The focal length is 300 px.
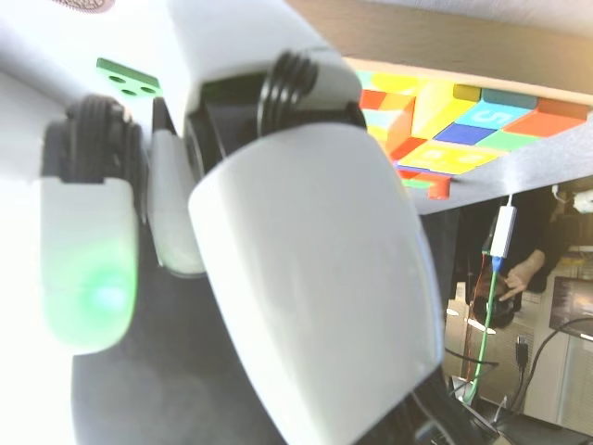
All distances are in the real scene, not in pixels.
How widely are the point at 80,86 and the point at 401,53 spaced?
0.958 feet

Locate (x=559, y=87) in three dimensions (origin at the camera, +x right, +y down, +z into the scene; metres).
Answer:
(0.129, -0.075, 0.136)

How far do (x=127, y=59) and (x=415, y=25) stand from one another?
0.20 metres

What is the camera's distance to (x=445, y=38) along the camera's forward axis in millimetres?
135

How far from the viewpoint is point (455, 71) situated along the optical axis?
0.14 metres

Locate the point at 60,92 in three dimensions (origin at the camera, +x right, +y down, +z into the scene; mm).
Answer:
(-241, -149, 282)

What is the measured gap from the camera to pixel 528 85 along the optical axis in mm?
137

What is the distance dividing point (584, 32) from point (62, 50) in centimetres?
32.8

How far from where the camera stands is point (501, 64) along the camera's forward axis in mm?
136

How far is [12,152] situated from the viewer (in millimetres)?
263

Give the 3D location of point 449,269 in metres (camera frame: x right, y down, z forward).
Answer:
(0.540, 0.107, 1.043)

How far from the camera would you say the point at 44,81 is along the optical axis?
26.0cm

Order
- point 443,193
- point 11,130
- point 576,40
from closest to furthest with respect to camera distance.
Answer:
point 576,40 < point 11,130 < point 443,193

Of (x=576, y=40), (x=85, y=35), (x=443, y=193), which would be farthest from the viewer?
(x=443, y=193)

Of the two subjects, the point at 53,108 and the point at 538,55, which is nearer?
the point at 538,55

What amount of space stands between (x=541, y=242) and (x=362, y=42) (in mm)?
1455

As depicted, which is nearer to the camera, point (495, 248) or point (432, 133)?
point (432, 133)

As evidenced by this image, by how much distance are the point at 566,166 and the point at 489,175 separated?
0.298 feet

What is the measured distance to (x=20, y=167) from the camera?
0.27 m

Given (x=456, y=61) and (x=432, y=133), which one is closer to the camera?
(x=456, y=61)

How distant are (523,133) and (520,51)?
2.23 inches

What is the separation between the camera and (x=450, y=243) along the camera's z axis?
1.03 metres

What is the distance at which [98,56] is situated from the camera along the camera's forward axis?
0.688 feet
